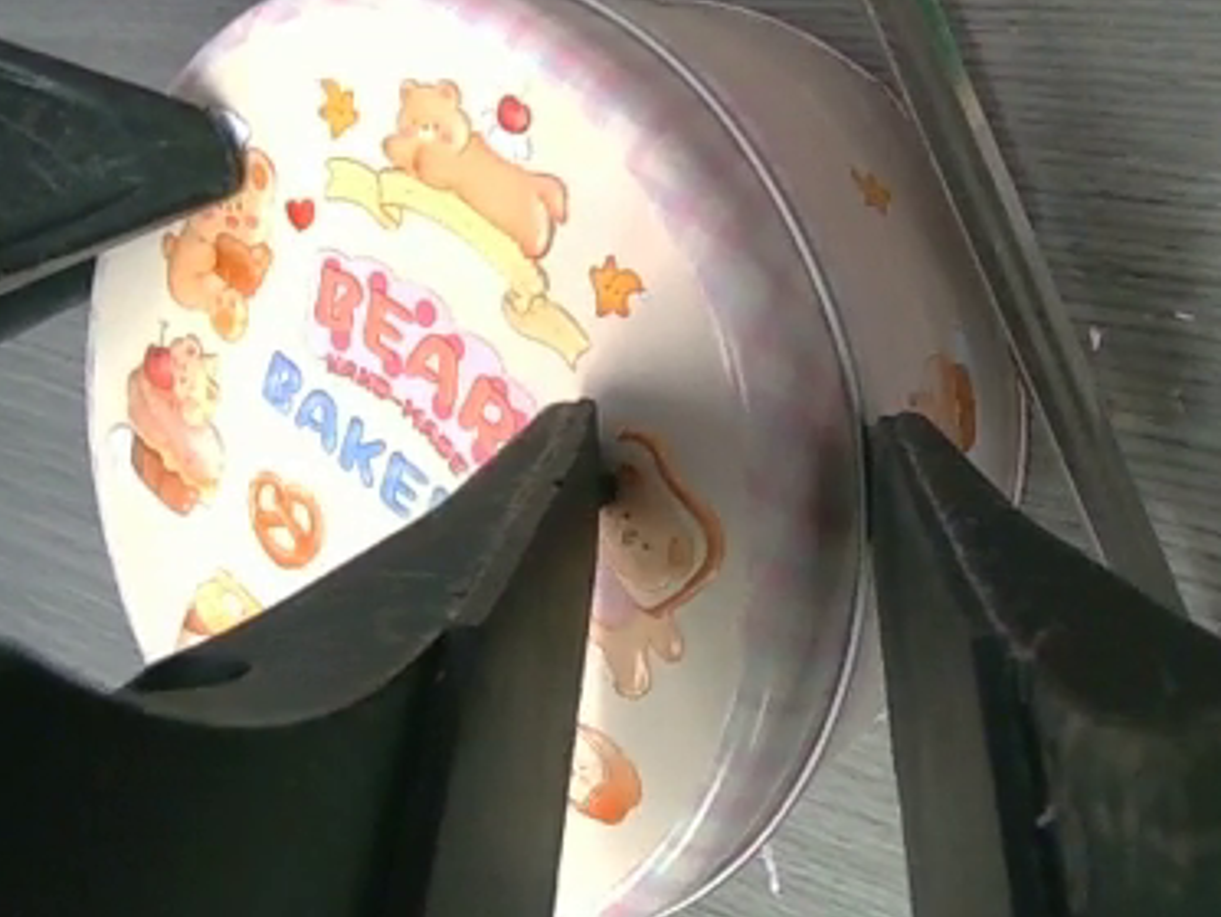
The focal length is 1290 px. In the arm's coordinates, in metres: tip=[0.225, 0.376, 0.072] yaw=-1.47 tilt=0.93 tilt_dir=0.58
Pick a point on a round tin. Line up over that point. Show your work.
Round tin: pixel (528, 194)
Going straight down, the gripper lands at: (736, 437)
Gap right in the picture: about -0.023 m
Gap up in the picture: about 0.027 m
Picture right, in the arm's axes = (cos(yaw), sin(yaw)) = (cos(-1.47), sin(-1.47)) = (0.101, -0.995)
Picture up, in the arm's axes = (-sin(yaw), cos(yaw)) = (0.995, 0.101)
Move = gap right * picture right + gap up * picture up = -0.023 * (0.101, -0.995) + 0.027 * (0.995, 0.101) = (0.025, 0.026) m
New position = tip + move = (0.225, 0.376) + (0.025, 0.026) = (0.250, 0.402) m
Length of the move = sqrt(0.025^2 + 0.026^2) = 0.036 m
Lined up to begin with (within 0.02 m)? 0.036 >= 0.02, so no
